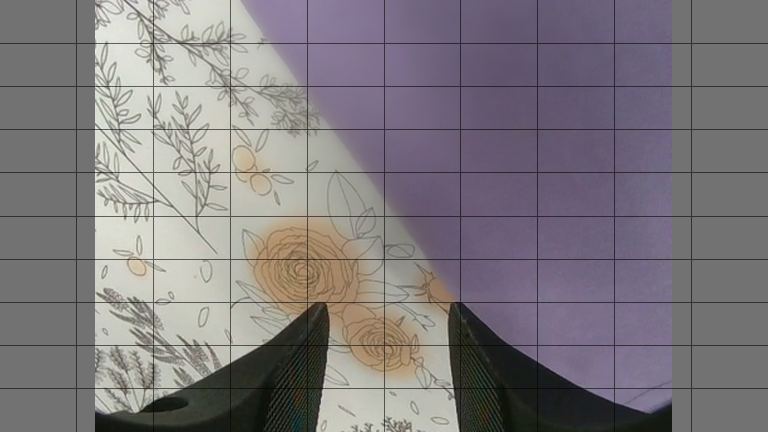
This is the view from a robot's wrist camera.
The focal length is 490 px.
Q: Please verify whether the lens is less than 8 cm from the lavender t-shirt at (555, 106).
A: no
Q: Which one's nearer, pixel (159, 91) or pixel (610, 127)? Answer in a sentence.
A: Between pixel (159, 91) and pixel (610, 127), the one that comes first in depth is pixel (610, 127).
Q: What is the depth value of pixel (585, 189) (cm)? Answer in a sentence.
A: Seen from the camera, pixel (585, 189) lies at a depth of 15.0 cm.
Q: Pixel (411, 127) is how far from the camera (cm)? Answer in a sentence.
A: From where the picture was taken, pixel (411, 127) is about 15.5 cm away.
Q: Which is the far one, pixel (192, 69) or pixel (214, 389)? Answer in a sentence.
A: Comparing how far pixel (192, 69) and pixel (214, 389) are from the camera, the farther is pixel (192, 69).
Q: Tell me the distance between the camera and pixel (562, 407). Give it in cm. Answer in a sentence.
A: The distance from the camera to pixel (562, 407) comes out to 7.0 cm.
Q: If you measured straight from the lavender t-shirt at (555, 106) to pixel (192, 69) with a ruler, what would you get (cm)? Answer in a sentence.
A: The vector from the lavender t-shirt at (555, 106) to pixel (192, 69) has a length of 11.5 cm.
